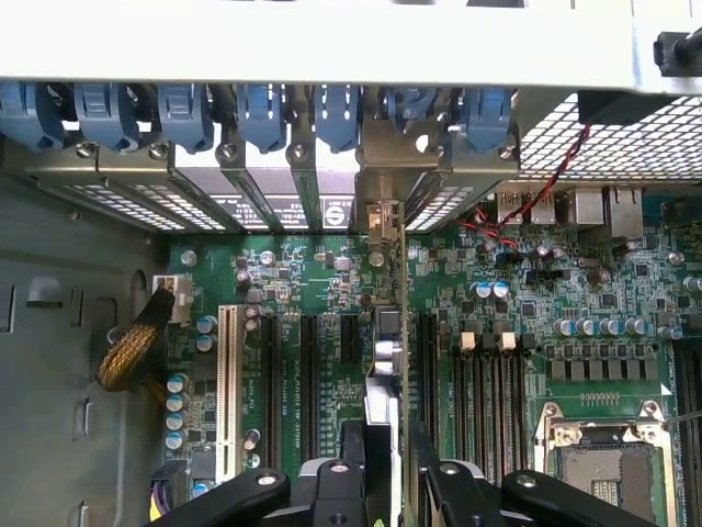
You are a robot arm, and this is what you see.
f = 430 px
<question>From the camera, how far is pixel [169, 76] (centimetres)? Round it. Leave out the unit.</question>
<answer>8</answer>
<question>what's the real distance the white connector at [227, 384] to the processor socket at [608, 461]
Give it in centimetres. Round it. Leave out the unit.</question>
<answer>20</answer>
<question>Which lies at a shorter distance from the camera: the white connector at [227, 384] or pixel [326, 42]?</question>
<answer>pixel [326, 42]</answer>
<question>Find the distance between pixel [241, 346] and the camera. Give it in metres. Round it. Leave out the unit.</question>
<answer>0.22</answer>
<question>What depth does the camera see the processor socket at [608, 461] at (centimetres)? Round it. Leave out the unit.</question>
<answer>23</answer>
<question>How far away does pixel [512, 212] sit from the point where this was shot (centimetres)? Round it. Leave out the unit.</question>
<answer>22</answer>
